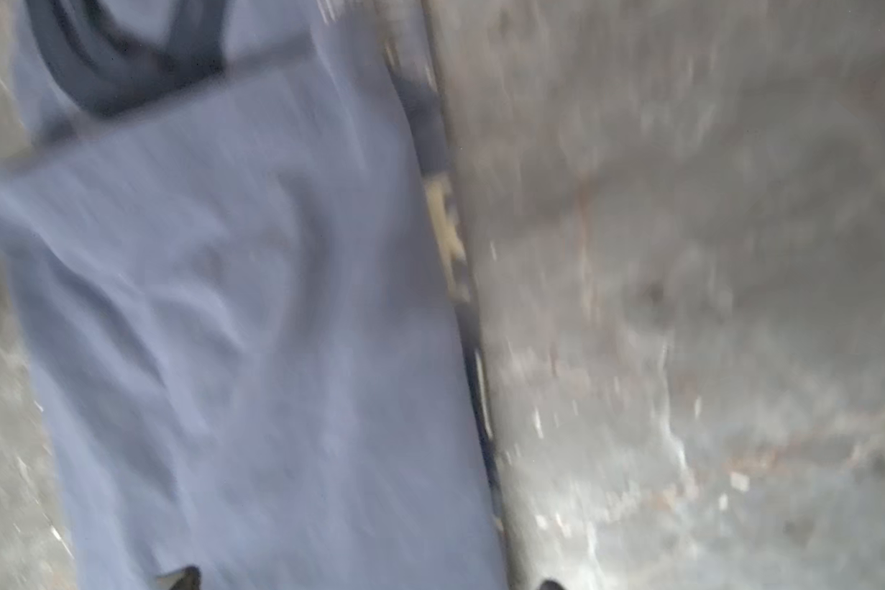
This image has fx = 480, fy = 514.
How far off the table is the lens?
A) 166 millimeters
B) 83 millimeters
A) 166 millimeters
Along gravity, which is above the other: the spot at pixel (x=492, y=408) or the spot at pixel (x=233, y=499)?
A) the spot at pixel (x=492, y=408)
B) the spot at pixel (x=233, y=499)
B) the spot at pixel (x=233, y=499)
